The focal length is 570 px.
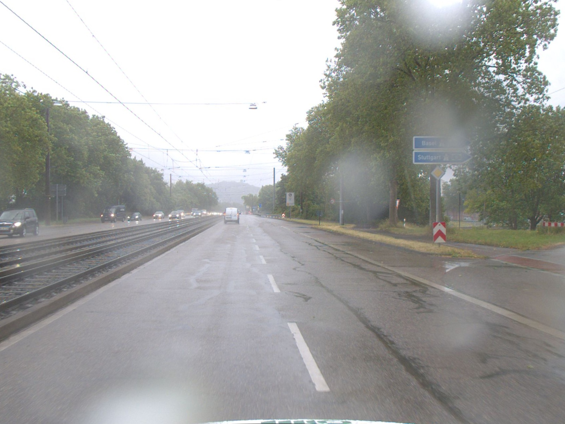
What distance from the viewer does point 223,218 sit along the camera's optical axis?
6465cm

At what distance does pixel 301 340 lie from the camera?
693cm

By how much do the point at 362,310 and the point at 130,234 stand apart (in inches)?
1312

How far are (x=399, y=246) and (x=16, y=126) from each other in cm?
4076

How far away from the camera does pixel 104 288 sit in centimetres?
1126

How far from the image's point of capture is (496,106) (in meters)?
34.2

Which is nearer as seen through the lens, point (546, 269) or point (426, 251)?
point (546, 269)

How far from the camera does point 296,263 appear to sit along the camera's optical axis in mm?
17091

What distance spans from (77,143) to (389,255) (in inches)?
2679

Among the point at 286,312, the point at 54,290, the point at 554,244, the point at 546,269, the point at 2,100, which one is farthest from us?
the point at 2,100

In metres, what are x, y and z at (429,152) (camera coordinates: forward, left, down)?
(24.71, -6.36, -2.45)

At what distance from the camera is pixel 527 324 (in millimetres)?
8050

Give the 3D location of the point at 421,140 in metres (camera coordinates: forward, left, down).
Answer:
(24.75, -6.00, -2.94)

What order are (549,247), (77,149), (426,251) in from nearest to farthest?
(426,251)
(549,247)
(77,149)

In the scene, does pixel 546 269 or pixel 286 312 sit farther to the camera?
pixel 546 269

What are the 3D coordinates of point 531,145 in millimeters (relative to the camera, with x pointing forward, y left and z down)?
(37615, -16374, -4192)

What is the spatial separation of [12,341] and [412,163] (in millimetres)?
20381

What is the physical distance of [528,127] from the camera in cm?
3517

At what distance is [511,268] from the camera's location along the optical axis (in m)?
16.3

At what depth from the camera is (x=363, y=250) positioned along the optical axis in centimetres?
2291

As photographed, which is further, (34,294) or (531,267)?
(531,267)

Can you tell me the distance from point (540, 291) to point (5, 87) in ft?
155

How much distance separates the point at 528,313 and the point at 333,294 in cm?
336
